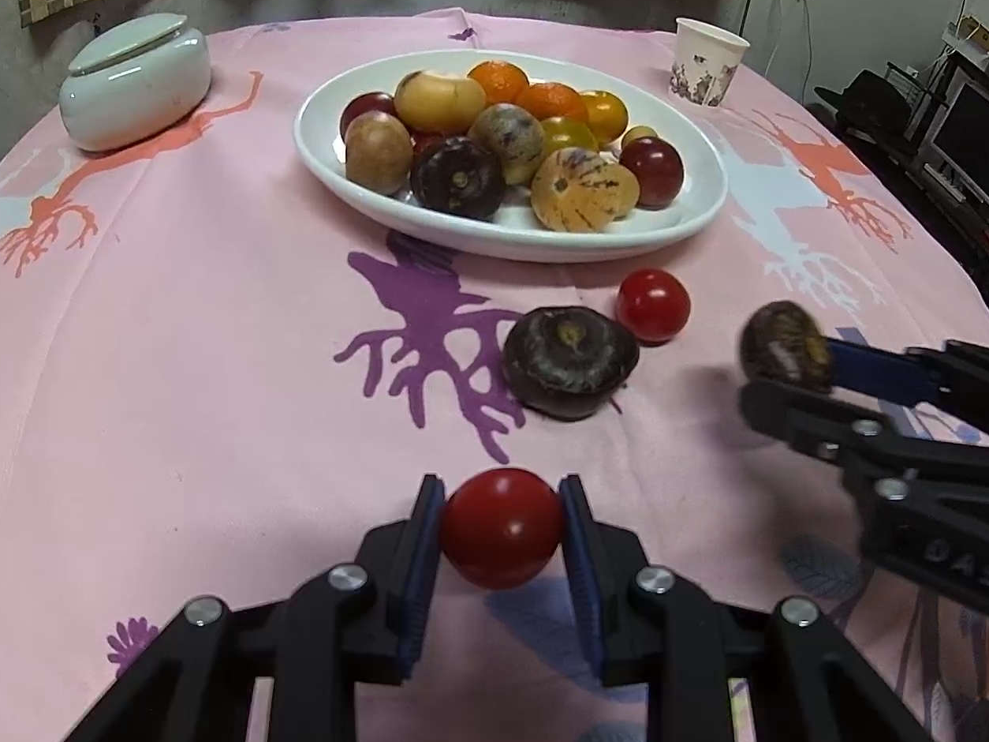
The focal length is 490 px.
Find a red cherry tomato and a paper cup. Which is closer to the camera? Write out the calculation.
Red cherry tomato: at (501, 522), depth ≈ 10.5 cm
Paper cup: at (707, 52), depth ≈ 33.9 cm
Comparison: 10.5 < 33.9
Answer: red cherry tomato
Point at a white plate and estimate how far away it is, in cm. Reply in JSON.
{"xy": [514, 234], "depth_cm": 18.0}
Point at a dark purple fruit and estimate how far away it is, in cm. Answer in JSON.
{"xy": [457, 177], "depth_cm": 20.2}
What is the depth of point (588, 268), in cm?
22.3
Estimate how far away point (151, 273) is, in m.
0.187
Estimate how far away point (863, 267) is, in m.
0.270
